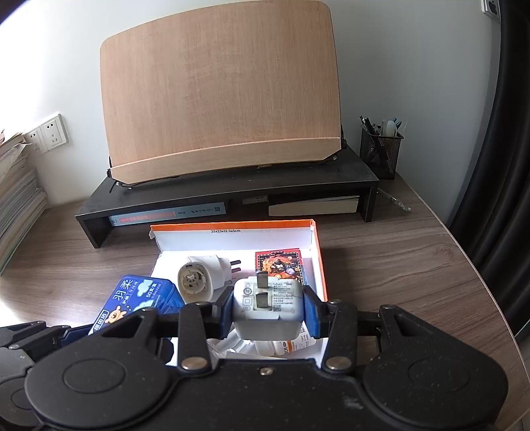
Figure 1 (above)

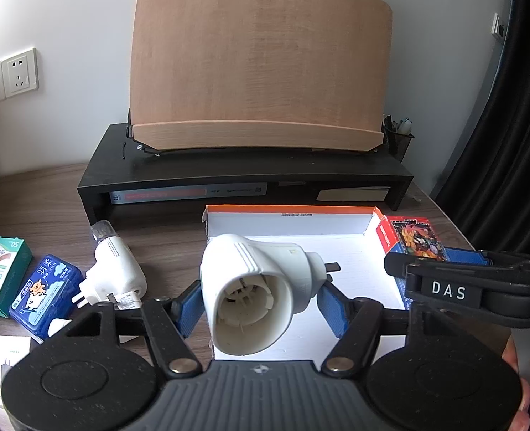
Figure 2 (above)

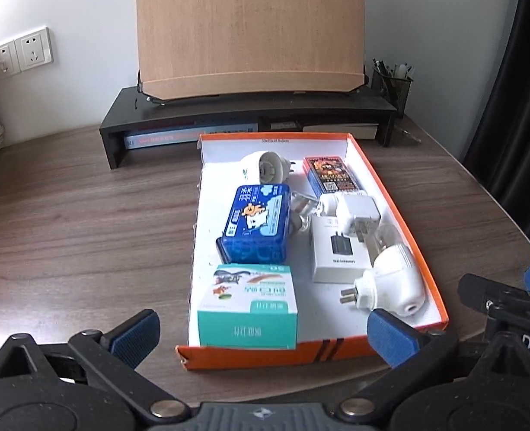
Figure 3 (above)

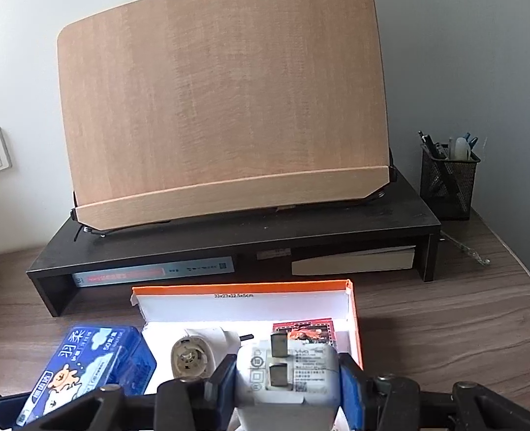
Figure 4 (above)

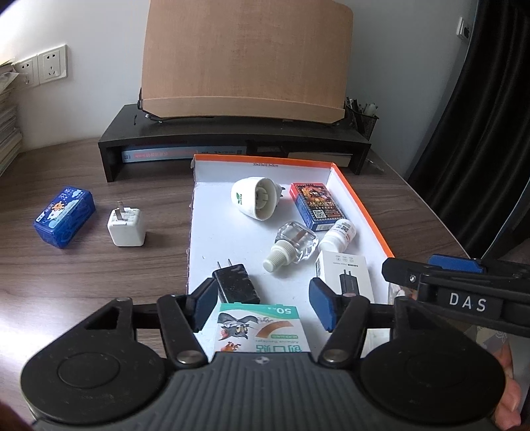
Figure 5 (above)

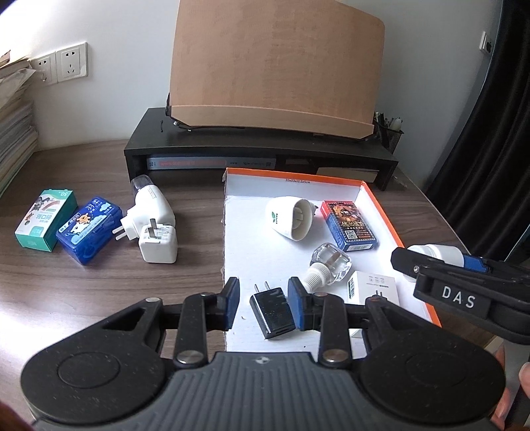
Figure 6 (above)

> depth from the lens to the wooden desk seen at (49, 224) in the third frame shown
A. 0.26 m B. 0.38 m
B
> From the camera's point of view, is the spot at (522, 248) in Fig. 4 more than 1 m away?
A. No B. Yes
A
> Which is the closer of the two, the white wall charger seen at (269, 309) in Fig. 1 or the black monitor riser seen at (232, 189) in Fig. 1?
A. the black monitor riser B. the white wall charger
B
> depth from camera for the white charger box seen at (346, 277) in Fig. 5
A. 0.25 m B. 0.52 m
A
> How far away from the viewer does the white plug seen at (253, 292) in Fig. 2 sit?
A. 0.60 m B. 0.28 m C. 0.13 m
C
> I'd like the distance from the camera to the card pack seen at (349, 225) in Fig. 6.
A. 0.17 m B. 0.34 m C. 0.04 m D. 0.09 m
B
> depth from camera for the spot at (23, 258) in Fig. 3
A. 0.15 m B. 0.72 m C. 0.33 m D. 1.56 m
C
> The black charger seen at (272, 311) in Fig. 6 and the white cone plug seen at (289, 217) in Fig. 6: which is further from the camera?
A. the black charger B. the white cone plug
B
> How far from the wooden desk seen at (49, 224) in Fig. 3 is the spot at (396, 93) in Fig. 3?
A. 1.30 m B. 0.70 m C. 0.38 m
B
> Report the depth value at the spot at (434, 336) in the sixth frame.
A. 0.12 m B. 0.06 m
B
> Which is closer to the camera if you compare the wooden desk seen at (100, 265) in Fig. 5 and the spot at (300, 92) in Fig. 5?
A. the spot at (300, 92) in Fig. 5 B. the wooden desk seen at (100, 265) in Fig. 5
B
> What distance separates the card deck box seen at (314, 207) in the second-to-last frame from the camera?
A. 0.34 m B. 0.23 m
A
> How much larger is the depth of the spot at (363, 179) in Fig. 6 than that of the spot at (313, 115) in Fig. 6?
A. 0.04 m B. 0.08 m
B
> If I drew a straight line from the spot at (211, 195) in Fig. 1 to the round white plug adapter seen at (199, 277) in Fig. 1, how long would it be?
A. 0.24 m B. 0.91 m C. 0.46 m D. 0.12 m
D
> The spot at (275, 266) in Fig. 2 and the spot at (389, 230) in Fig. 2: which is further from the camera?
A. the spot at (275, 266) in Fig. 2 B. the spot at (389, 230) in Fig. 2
B
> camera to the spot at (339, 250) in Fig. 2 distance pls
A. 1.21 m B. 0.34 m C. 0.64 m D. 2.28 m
B
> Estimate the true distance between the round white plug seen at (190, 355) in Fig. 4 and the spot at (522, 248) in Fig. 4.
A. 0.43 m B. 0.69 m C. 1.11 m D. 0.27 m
B
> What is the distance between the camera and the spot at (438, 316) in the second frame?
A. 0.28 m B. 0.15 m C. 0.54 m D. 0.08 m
D
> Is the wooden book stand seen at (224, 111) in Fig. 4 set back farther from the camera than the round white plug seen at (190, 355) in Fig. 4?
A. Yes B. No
A
